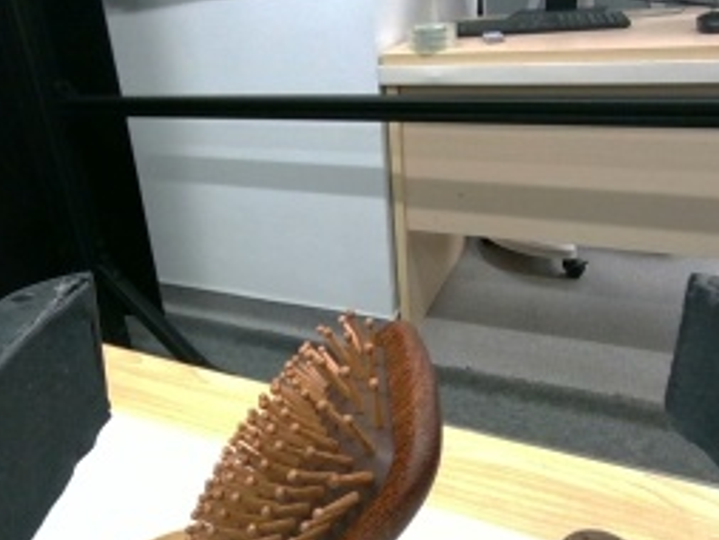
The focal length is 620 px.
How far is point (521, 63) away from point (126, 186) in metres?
0.920

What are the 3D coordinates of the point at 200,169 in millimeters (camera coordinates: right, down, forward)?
(-429, -272, 1635)

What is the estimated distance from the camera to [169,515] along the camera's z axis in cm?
39.6

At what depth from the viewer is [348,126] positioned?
4.643ft

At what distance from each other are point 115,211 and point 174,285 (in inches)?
16.93

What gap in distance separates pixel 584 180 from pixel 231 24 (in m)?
0.850

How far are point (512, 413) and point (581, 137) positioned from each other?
0.604 m

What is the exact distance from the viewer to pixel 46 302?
83 millimetres

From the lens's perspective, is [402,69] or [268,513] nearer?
[268,513]

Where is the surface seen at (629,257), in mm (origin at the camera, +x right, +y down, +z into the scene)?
(840, -41, 1966)

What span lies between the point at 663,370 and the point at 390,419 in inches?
58.53

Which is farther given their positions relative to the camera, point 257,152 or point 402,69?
point 257,152

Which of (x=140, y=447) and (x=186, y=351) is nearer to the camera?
(x=140, y=447)

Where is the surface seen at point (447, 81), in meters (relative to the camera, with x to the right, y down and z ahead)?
(0.173, -0.374, 1.224)

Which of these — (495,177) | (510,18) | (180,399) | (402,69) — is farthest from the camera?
(510,18)

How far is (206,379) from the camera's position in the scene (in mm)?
553

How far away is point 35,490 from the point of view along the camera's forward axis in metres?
0.076

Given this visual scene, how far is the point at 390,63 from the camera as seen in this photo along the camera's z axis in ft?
4.208

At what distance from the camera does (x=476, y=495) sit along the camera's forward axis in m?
0.417

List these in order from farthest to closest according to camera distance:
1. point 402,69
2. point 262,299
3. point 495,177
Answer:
point 262,299 > point 495,177 > point 402,69

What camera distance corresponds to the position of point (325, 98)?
42.36 inches

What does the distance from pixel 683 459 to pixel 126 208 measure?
4.347ft

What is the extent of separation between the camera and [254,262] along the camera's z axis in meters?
1.696
